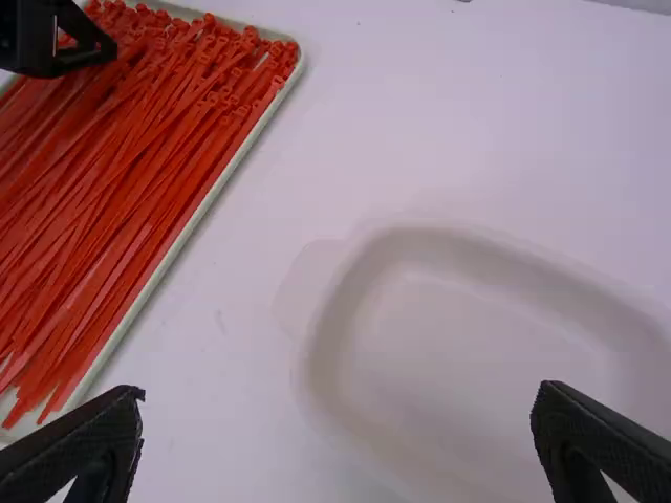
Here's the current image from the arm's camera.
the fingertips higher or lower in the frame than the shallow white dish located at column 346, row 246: Lower.
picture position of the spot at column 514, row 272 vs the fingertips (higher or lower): Higher.
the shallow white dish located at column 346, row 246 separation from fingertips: 6.1 in.
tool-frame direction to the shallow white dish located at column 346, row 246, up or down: Down.
